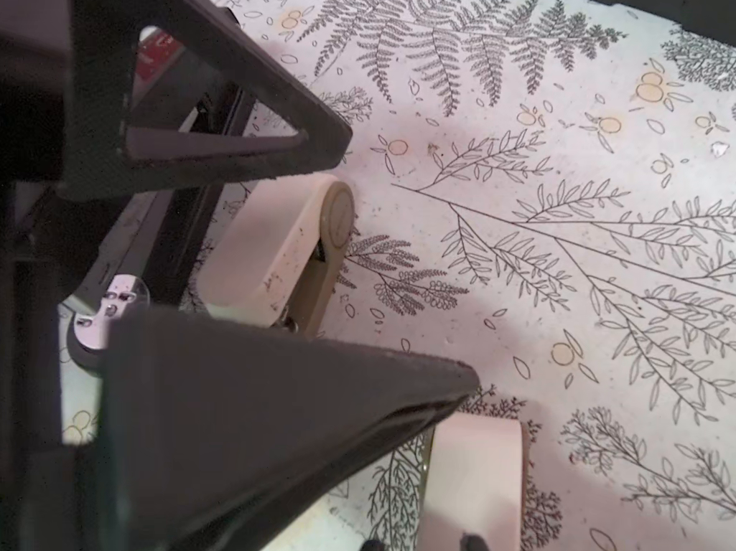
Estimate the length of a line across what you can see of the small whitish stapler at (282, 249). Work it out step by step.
True size ≈ 4.1 cm
Edge pixels: (228, 229), (339, 270)
Size in pixels = sqrt((339 - 228)^2 + (270 - 229)^2) = 118 px
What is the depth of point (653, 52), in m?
0.21
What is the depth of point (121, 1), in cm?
10.2
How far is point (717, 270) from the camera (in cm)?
16.5
